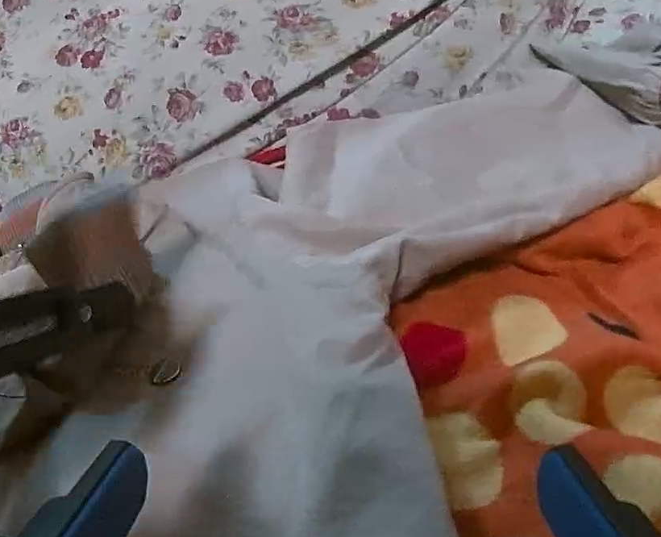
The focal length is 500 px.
What's the distance from my viewpoint to the point at (x=621, y=471)? Roughly is fine.

106 millimeters.

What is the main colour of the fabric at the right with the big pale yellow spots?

Orange

Answer this for the image: the spot near (x=168, y=375) closer to the camera than the point at (x=8, y=201)? True or false?

True.

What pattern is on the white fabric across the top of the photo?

Flowers, mostly pink and red roses

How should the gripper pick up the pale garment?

Pinch a fold gently and lift slowly

